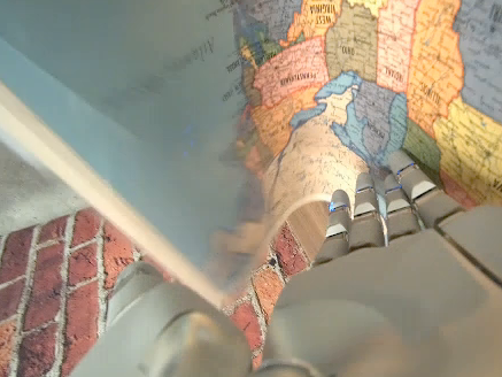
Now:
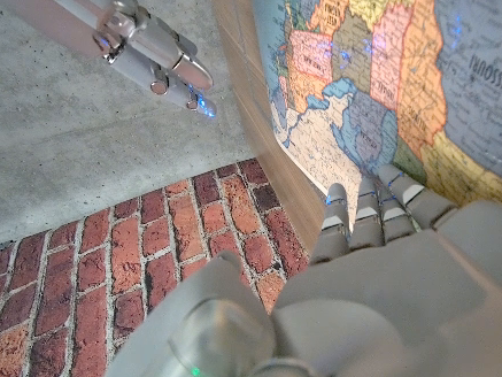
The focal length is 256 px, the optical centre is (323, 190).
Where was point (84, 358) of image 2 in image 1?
[75, 353]
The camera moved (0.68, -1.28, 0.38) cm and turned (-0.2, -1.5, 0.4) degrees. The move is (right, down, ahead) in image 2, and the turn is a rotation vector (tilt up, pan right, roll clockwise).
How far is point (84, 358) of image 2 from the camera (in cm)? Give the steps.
In image 1: (75, 353)
Lens distortion: small, but non-square pixels can throw off triangulation
Depth by eye ≈ 47.1 cm
